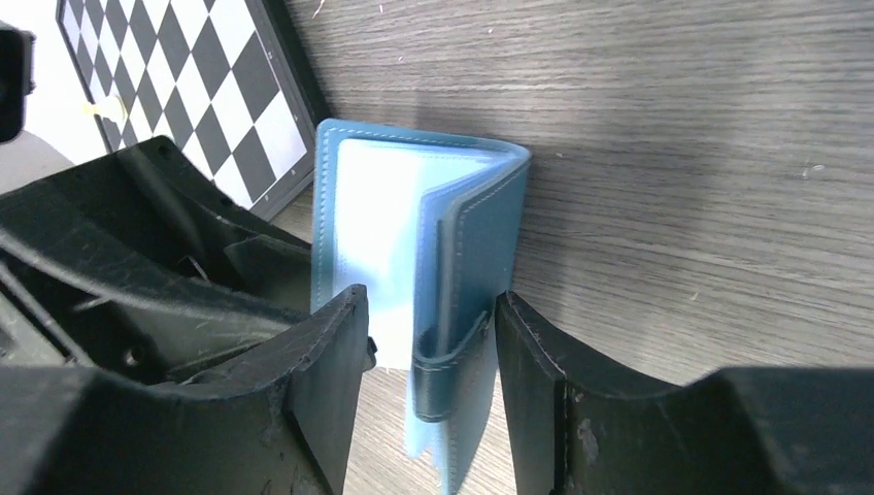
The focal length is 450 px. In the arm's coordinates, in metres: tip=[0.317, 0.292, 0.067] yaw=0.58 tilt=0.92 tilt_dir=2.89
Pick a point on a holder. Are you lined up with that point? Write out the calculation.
Holder: at (479, 258)
Spot straight below the gripper: (513, 266)
Error right in the image ~ 0.017 m (measured parallel to the ground, though from here the point appears left of the landing spot)
Error up in the image ~ 0.017 m
Image right, in the arm's axes = (cos(yaw), sin(yaw)) = (cos(0.58), sin(0.58)) = (0.836, 0.548)
Image up, in the arm's axes = (-sin(yaw), cos(yaw)) = (-0.548, 0.836)
Move = error right * image right + error up * image up = 0.017 * (0.836, 0.548) + 0.017 * (-0.548, 0.836) = (0.005, 0.024) m
Goal = tip + move = (0.317, 0.292) + (0.005, 0.024) = (0.322, 0.316) m
Length of the move = sqrt(0.005**2 + 0.024**2) = 0.025 m
Lined up (within 0.02 m)? 0.025 >= 0.02, so no
